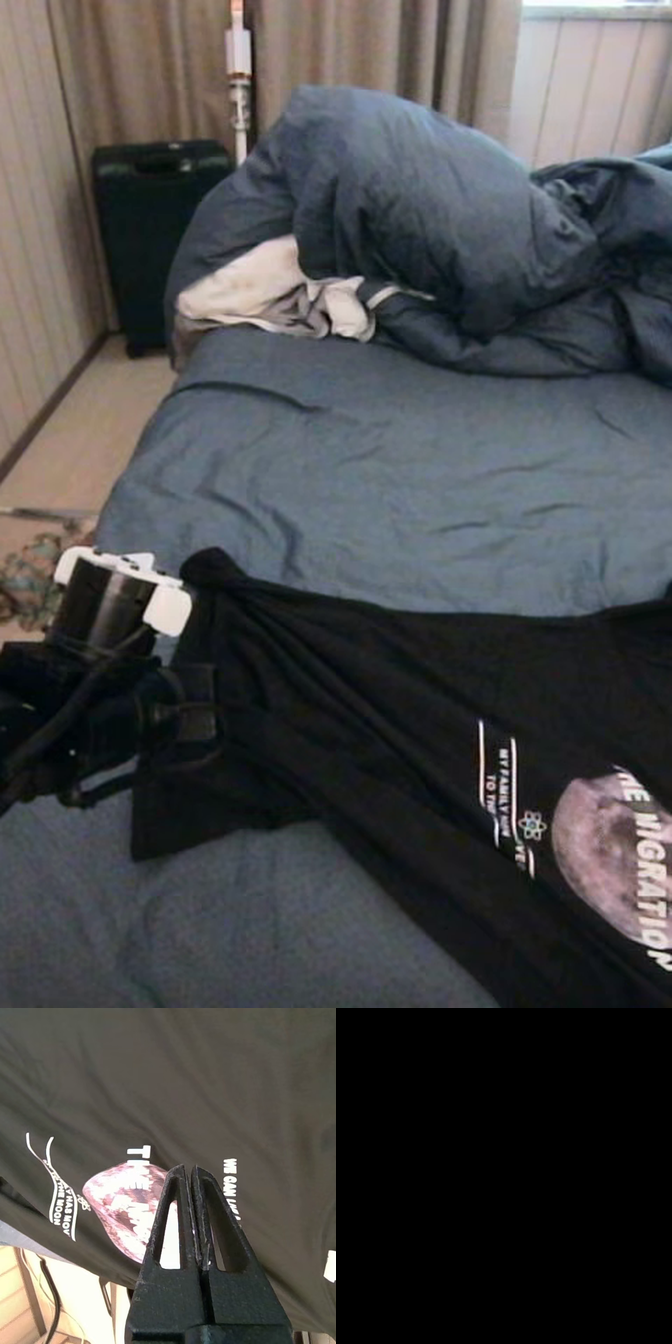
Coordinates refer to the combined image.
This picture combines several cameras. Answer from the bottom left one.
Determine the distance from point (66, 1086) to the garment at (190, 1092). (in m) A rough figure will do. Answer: about 0.13 m
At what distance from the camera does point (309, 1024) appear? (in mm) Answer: about 189 mm
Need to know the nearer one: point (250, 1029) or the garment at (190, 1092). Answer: point (250, 1029)
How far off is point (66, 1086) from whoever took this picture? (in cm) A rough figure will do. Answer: about 29 cm
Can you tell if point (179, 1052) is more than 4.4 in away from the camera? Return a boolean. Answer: true
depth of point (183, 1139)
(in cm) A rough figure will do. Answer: about 25 cm
